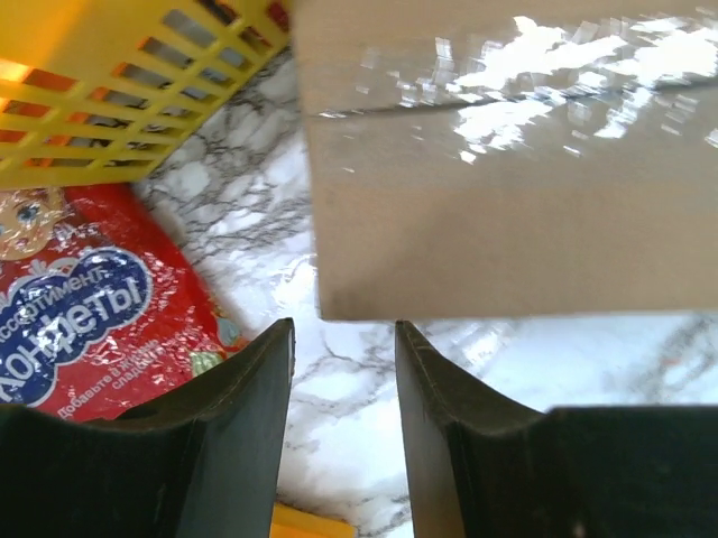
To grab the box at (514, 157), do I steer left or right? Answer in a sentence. It's right for the box at (514, 157).
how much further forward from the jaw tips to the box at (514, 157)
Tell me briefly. About 5.4 centimeters, forward only.
